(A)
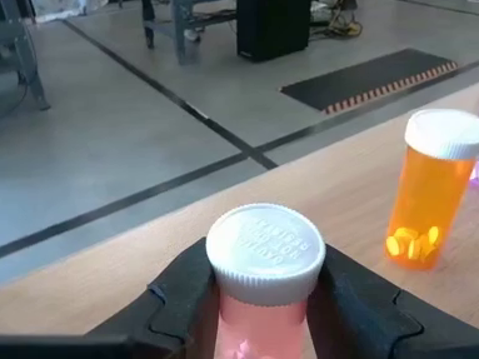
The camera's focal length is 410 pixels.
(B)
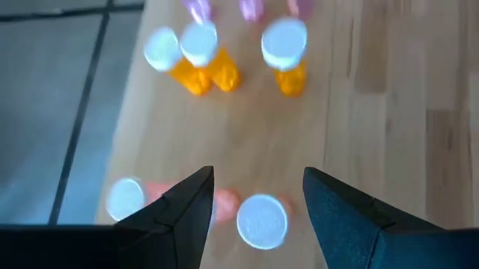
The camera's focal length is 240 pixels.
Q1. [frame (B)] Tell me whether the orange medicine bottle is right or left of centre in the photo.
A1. Left.

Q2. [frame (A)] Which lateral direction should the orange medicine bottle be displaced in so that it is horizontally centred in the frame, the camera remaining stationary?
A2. Left.

